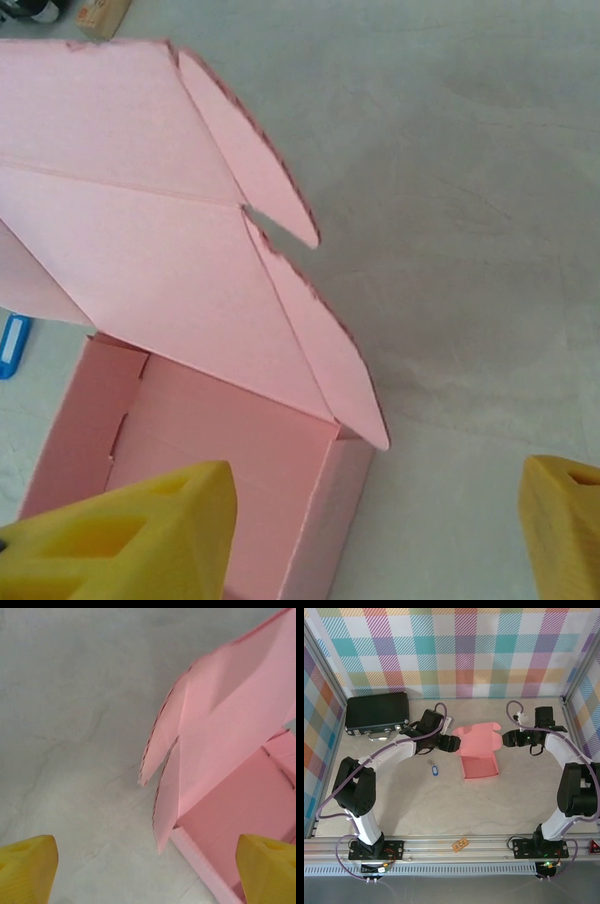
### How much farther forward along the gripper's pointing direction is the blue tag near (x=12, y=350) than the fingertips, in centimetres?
20.9 cm

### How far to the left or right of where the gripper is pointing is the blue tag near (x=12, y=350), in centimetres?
left by 24.1 cm

